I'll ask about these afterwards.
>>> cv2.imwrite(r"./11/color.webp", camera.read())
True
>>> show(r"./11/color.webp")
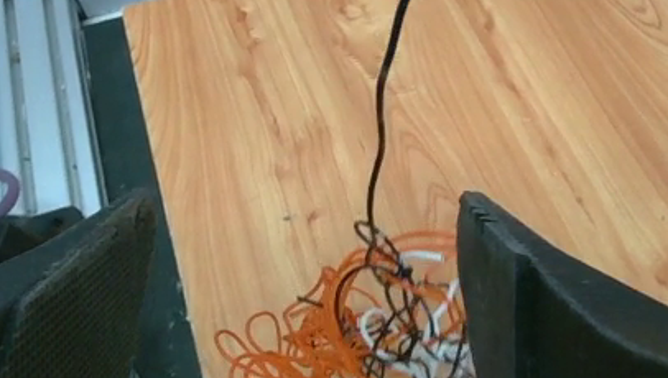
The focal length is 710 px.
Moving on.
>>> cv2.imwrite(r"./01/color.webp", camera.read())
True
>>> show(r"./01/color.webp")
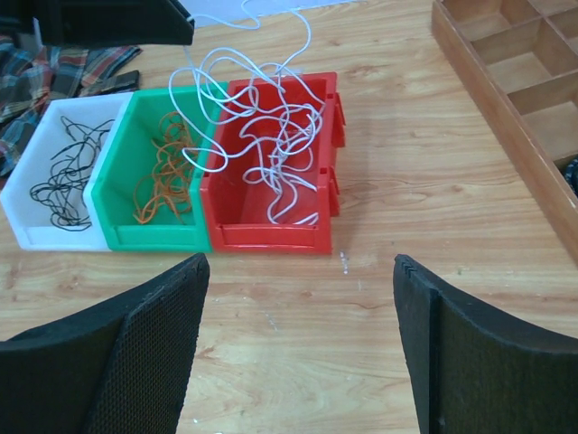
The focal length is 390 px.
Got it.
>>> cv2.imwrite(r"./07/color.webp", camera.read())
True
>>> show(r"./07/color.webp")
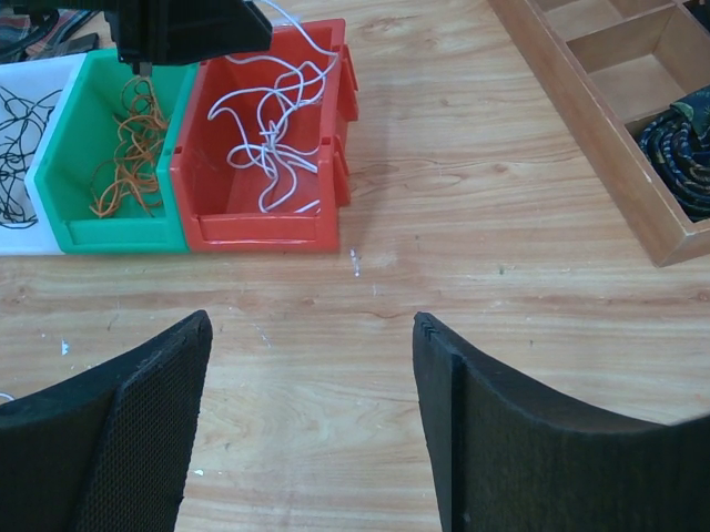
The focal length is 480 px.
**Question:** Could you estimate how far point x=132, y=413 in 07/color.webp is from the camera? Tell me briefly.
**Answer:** Around 8.7 centimetres.

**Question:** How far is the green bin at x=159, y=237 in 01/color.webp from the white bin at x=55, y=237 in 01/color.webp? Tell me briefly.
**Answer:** Straight line: 13.3 centimetres.

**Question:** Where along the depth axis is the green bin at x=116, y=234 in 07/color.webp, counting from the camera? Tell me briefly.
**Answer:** The camera is 37.5 centimetres from the green bin at x=116, y=234 in 07/color.webp.

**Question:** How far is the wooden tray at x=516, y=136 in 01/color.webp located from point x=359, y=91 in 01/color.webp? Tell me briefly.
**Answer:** About 19.5 centimetres apart.

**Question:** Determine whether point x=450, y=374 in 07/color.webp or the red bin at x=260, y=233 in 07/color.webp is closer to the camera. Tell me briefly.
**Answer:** That's point x=450, y=374 in 07/color.webp.

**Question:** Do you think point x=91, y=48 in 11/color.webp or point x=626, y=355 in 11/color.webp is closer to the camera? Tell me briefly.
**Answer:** Point x=626, y=355 in 11/color.webp.

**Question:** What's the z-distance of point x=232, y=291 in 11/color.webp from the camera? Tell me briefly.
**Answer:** Point x=232, y=291 in 11/color.webp sits about 43.3 centimetres away.

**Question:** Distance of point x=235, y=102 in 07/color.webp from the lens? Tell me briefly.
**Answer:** Somewhere near 41.8 centimetres.

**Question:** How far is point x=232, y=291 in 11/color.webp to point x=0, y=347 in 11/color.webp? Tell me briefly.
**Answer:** Somewhere around 35.6 centimetres.

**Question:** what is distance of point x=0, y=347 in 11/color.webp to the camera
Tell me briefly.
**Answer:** 8.1 centimetres.

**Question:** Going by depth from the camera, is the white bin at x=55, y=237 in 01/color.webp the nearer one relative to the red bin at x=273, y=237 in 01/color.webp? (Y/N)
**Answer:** N

